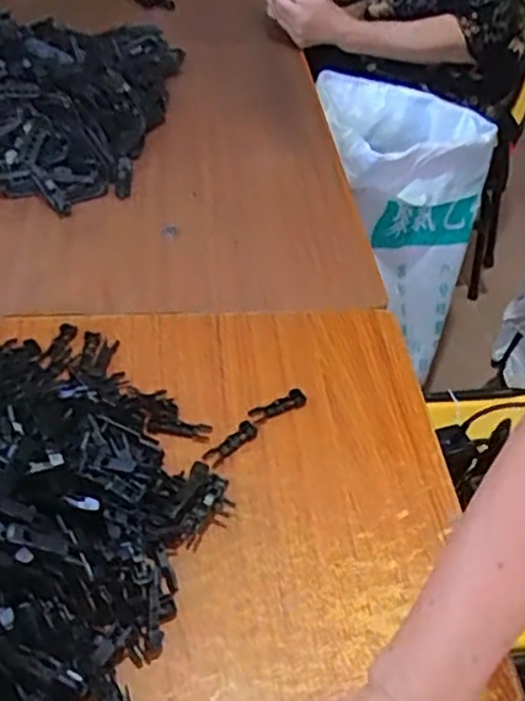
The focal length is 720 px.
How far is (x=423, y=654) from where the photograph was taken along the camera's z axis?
0.372m

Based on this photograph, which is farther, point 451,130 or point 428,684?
point 451,130

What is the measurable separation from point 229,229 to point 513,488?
565 millimetres

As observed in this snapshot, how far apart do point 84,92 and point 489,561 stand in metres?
0.792

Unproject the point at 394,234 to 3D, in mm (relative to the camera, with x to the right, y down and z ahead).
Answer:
(219, -191, 1206)

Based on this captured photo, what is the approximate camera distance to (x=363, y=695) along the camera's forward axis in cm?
39.5

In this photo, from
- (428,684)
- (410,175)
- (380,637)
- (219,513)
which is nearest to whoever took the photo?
(428,684)

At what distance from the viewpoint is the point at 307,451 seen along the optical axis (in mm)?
611

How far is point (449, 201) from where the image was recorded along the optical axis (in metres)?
1.214

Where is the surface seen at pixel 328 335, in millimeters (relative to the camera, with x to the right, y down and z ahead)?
(66, -14, 712)

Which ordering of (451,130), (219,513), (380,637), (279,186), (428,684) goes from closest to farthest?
(428,684) < (380,637) < (219,513) < (279,186) < (451,130)

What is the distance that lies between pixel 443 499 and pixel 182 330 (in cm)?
29.3

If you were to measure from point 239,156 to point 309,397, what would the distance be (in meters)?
0.456

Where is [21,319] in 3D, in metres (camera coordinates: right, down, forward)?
(-0.232, -0.029, 0.700)

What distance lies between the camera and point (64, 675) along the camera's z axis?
0.421m

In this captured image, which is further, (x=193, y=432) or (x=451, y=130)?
(x=451, y=130)

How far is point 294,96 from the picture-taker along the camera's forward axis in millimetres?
1164

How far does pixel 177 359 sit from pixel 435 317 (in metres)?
0.743

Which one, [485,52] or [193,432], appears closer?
[193,432]

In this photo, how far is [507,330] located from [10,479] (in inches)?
35.85

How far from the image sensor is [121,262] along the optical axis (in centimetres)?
79.6

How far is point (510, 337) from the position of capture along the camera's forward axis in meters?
1.177

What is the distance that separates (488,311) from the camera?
68.85 inches
